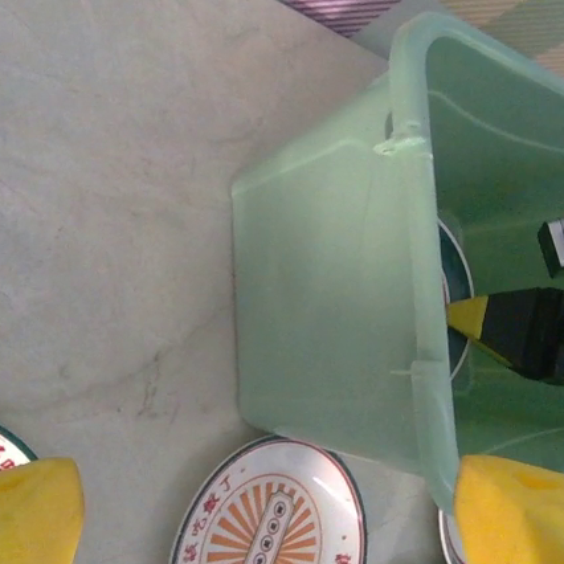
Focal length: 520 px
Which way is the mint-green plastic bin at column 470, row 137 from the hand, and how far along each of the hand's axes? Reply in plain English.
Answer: Move the gripper 15 centimetres to the right, 1 centimetre up and 31 centimetres forward.
